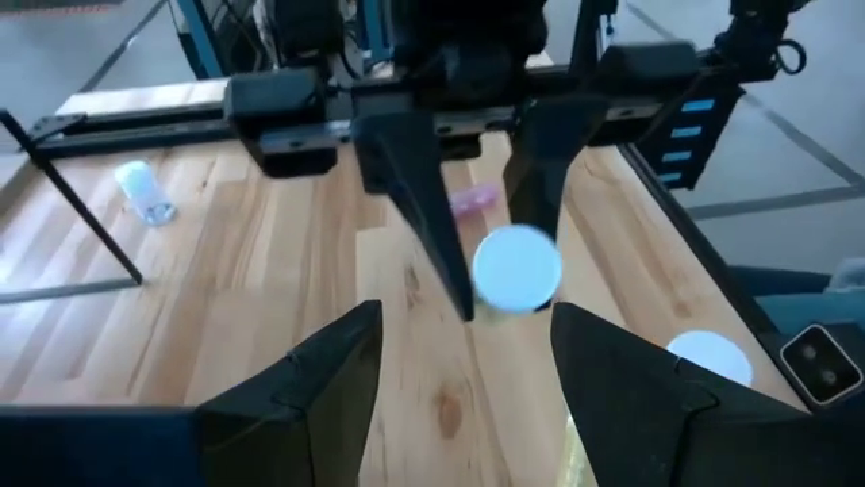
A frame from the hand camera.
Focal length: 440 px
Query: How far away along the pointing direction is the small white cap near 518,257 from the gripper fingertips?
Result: 3.5 cm.
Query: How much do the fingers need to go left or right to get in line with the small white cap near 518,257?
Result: Right: 1.6 cm.
